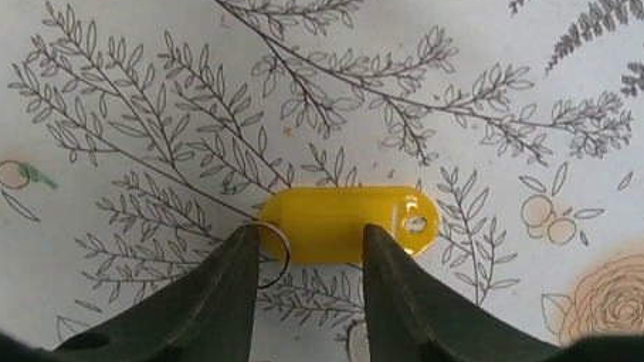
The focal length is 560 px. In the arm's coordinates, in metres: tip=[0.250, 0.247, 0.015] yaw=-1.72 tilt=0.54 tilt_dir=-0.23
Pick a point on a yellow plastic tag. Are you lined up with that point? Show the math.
Yellow plastic tag: pixel (321, 220)
Where the gripper would land: (308, 236)
Error right in the picture: about 0.003 m
Error up in the picture: about 0.005 m
Picture right, in the arm's axes = (cos(yaw), sin(yaw)) = (cos(-1.72), sin(-1.72)) = (-0.149, -0.989)
Picture up, in the arm's axes = (-sin(yaw), cos(yaw)) = (0.989, -0.149)
Move = error right * picture right + error up * picture up = 0.003 * (-0.149, -0.989) + 0.005 * (0.989, -0.149) = (0.004, -0.004) m
New position = tip + move = (0.250, 0.247) + (0.004, -0.004) = (0.254, 0.243) m
Length of the move = sqrt(0.004^2 + (-0.004)^2) = 0.006 m
Lined up (within 0.02 m)? 0.006 < 0.02, so yes
